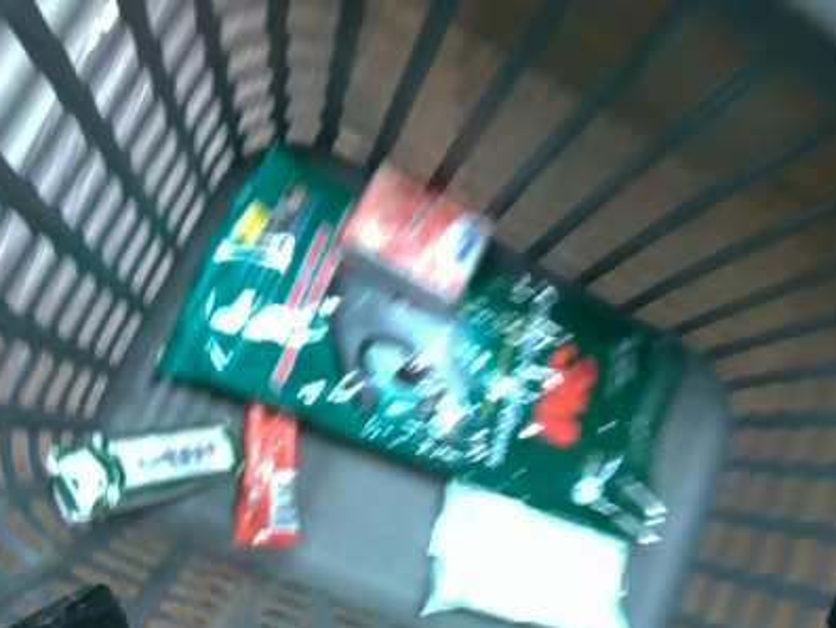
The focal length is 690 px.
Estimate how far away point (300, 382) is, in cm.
36.9
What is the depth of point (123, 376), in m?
0.358
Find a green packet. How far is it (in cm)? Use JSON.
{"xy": [441, 359], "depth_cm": 40.0}
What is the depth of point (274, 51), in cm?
29.8
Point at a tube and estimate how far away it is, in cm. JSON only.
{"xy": [146, 468], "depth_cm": 31.6}
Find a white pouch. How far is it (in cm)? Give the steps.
Pixel: (533, 557)
Opposite edges: (524, 621), (544, 513)
Size in the image = √((544 − 524)² + (621 − 513)²) = 110 px
Actual size ≈ 6.4 cm
Depth = focal length × actual size ÷ size in the image = 690 × 6.4 ÷ 110 = 40.1 cm
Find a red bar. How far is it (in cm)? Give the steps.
Pixel: (272, 475)
Opposite edges: (267, 407), (267, 546)
Size in the image = 546 − 407 = 139 px
Actual size ≈ 7.4 cm
Depth = focal length × actual size ÷ size in the image = 690 × 7.4 ÷ 139 = 36.7 cm
